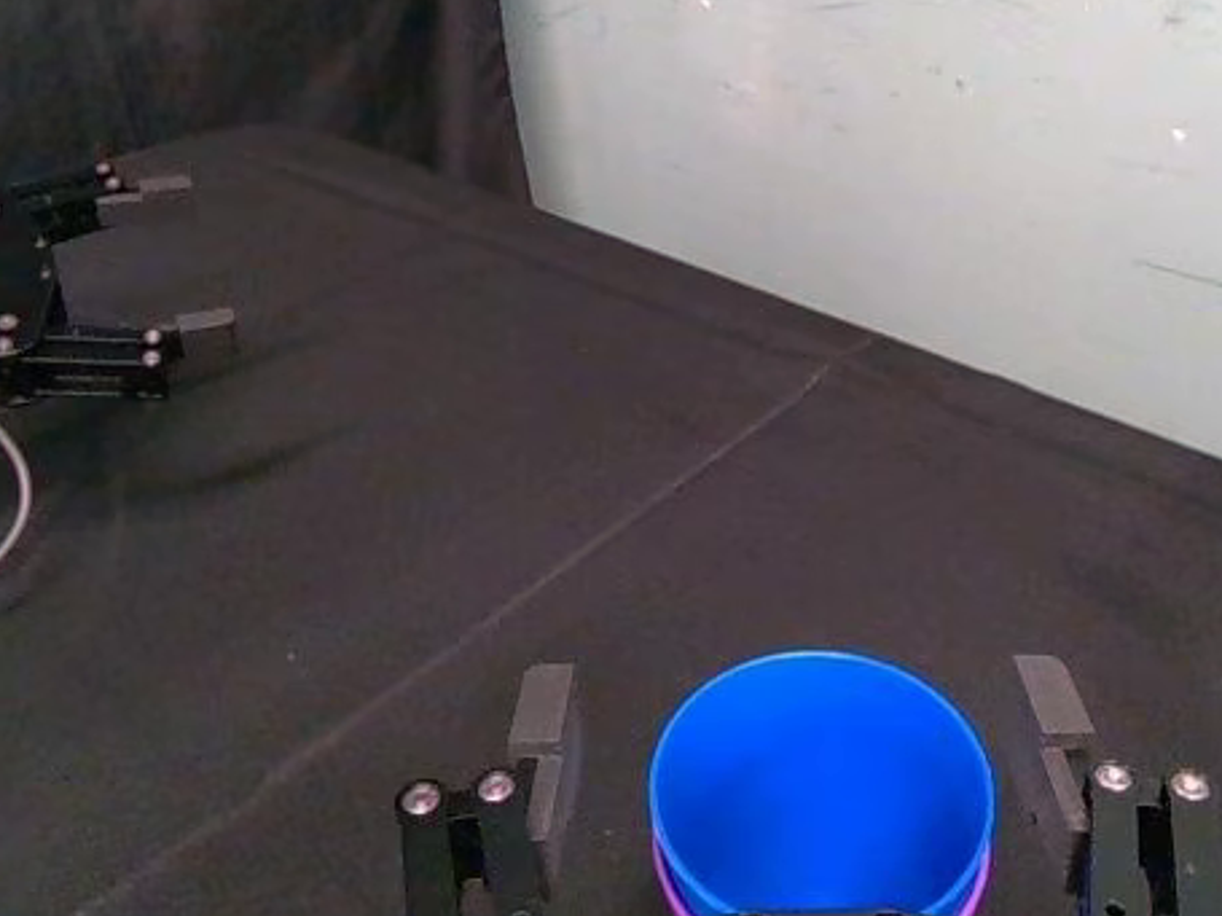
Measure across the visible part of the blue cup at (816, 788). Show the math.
True size ≈ 6.5 cm
Endpoints: (648, 790), (992, 787)
Size in pixels = √((992 − 648)² + (790 − 787)²) = 344 px
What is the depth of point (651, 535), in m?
0.398
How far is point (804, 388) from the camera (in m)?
0.483
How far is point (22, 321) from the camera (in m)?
0.339
